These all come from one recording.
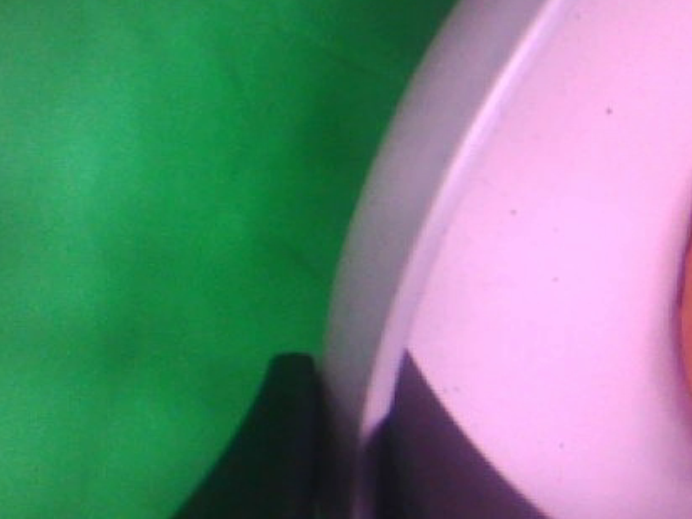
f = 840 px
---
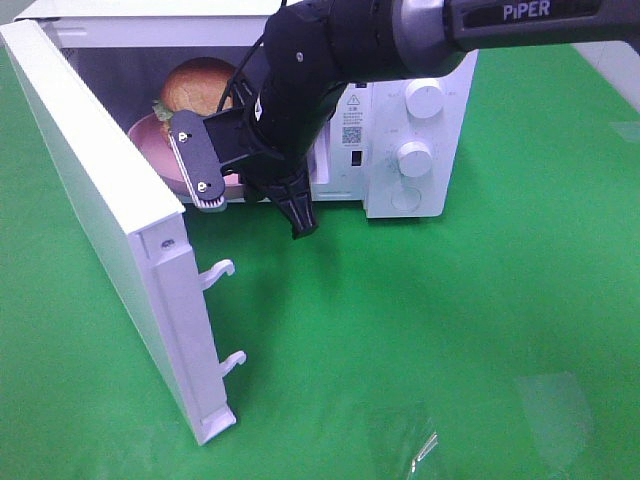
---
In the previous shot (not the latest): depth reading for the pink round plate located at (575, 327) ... 6 inches
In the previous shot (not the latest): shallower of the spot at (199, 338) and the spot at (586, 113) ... the spot at (586, 113)
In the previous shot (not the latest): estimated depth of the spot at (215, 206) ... 8 inches
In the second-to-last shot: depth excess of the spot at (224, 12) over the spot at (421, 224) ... 4 inches
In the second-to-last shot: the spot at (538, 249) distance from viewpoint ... 5 inches
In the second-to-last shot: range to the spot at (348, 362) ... 4 inches
